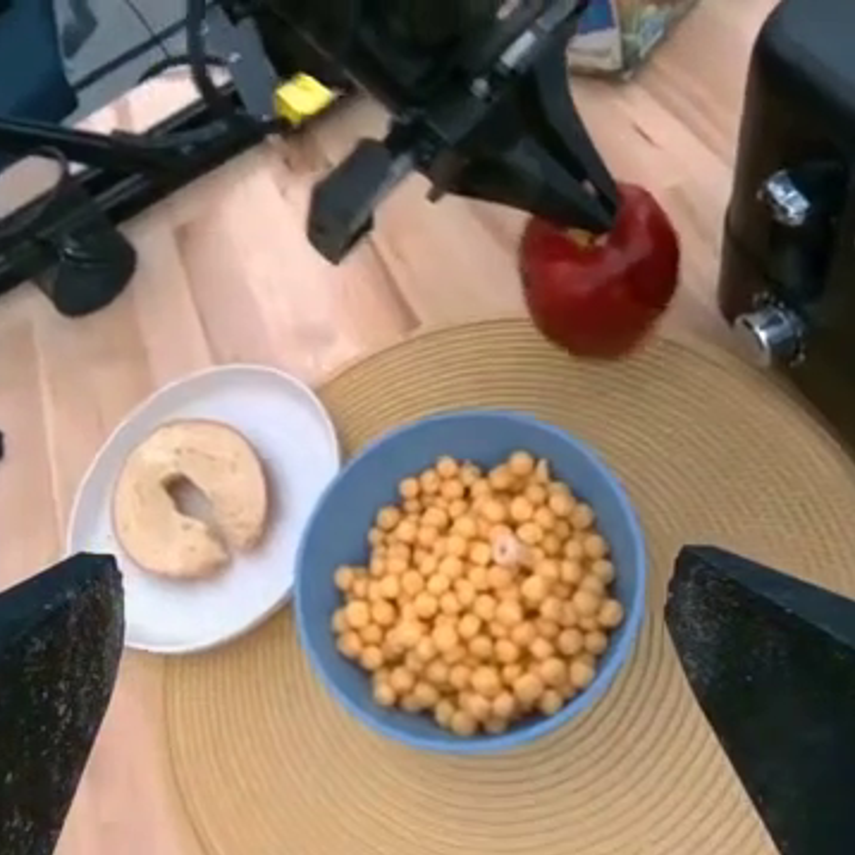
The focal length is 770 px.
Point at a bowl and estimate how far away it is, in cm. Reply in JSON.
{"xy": [478, 438], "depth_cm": 37.4}
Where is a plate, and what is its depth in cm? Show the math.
Pixel: (187, 612)
Edges: (142, 649), (252, 366)
Apparent span = sqrt((252 - 142)^2 + (649 - 366)^2) = 304 px
Real span: about 18.9 cm
Depth = focal length * real span / apparent span = 770 * 18.9 / 304 = 47.9 cm
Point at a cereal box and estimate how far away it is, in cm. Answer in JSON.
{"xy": [622, 44], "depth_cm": 50.1}
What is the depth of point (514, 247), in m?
0.496
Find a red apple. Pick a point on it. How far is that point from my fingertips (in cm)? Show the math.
Where the fingertips would meet: at (406, 566), depth: about 10.9 cm
Red apple: at (603, 278), depth: about 34.1 cm
Forward = object depth - fingertip depth = 34.1 - 10.9 = 23.2 cm
Right of the fingertips: about 11.0 cm
Down from the fingertips: about -8.8 cm
Total distance = sqrt(forward^2 + right^2 + down^2) = sqrt(23.2^2 + 11.0^2 + (-8.8)^2) = 27.1 cm
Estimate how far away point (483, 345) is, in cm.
46.6
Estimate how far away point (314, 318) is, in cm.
53.0
